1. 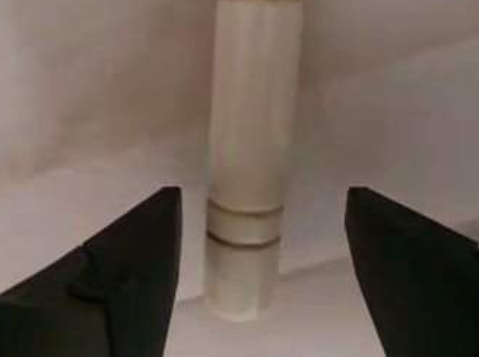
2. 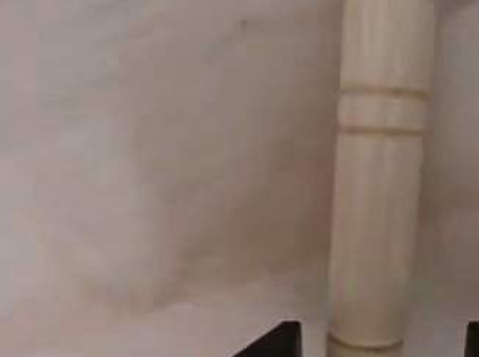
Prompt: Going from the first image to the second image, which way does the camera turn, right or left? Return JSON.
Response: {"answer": "left"}

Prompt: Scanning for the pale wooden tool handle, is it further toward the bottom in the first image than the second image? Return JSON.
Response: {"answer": "no"}

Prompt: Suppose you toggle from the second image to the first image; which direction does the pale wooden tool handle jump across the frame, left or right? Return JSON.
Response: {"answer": "left"}

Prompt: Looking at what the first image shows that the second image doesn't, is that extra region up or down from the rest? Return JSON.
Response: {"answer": "down"}

